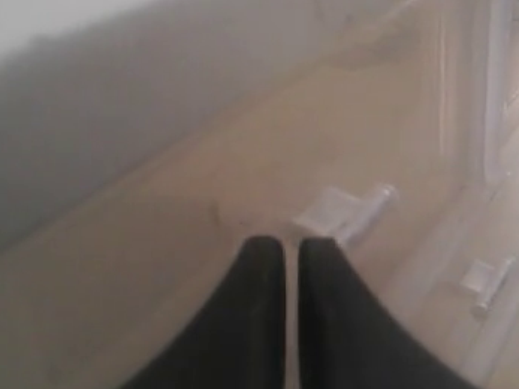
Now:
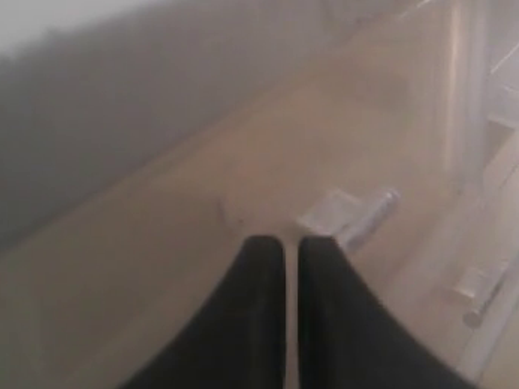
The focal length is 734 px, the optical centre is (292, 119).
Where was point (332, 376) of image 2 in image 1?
on the gripper
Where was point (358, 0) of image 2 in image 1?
out of view
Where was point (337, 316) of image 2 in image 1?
on the gripper
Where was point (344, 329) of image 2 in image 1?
on the gripper
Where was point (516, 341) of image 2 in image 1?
out of view
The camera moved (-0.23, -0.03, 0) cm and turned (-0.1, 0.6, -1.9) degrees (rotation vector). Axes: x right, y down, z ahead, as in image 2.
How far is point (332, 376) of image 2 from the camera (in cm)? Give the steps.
Match in image 1: it moves with the camera, so can't triangulate
Estimated depth ≈ 7.5 cm
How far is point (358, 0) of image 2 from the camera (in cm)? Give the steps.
Match in image 1: out of view, so can't triangulate
Estimated depth ≈ 13.5 cm
